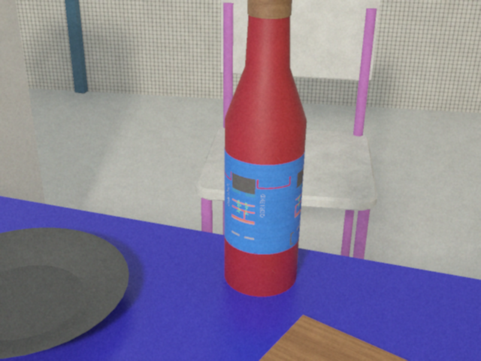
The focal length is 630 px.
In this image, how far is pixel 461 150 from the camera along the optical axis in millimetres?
2861

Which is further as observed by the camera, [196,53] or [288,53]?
[196,53]

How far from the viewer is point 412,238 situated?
86.05 inches

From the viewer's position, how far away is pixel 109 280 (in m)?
0.490

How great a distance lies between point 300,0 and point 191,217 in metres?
0.936

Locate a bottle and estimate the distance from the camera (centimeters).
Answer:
(264, 159), 44.2 centimeters

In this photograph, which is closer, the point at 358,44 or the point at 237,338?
the point at 237,338

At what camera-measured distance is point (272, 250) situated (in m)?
0.478

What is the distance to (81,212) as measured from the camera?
23.99 inches

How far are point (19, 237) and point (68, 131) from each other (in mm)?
2539

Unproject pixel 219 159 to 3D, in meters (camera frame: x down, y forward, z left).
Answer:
(-0.056, 1.661, 0.056)

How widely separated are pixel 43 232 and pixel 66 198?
1.925 m

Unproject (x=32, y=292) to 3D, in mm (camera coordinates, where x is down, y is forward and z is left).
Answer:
(87, 491, 162)

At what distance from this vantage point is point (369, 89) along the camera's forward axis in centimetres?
329.9

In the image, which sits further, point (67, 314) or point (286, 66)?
point (67, 314)

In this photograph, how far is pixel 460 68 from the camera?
10.479 feet

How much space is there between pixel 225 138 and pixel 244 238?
77 millimetres

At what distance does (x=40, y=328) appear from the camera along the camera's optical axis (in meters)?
0.454
